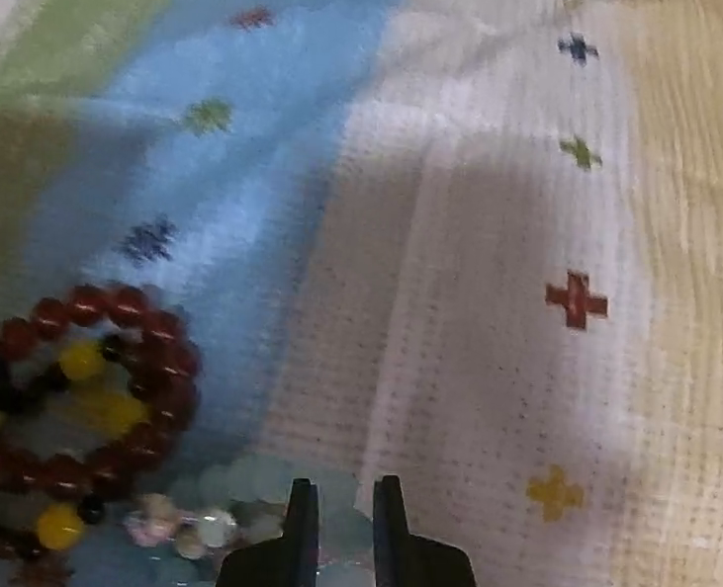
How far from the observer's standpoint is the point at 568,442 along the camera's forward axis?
0.16 m

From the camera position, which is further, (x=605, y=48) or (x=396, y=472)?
(x=605, y=48)

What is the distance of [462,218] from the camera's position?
0.631 feet

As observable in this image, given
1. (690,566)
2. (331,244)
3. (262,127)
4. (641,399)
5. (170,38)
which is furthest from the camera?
(170,38)

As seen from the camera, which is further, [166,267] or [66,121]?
[66,121]

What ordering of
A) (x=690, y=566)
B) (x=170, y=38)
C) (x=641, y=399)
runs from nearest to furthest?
(x=690, y=566) < (x=641, y=399) < (x=170, y=38)

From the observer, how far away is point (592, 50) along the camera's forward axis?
0.743 ft

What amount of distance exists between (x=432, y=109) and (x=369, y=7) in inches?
2.89

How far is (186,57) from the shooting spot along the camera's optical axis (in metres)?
0.24

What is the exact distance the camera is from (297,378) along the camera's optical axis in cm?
17.3

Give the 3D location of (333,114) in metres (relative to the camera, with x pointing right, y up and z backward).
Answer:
(-0.010, 0.066, -0.217)

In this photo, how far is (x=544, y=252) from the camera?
185 millimetres

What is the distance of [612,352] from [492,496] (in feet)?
0.19

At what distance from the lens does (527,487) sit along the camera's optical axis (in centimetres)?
15.4

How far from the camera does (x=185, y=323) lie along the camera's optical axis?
18.5cm

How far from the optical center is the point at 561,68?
222 millimetres

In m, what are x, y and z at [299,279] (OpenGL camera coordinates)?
(-0.019, 0.005, -0.188)

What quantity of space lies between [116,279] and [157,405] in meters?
0.05

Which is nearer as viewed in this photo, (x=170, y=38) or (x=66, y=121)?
(x=66, y=121)

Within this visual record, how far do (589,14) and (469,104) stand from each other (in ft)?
0.29

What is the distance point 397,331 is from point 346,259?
0.03 m

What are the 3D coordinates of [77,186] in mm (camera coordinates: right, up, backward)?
(-108, 43, -214)

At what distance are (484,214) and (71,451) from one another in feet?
0.49
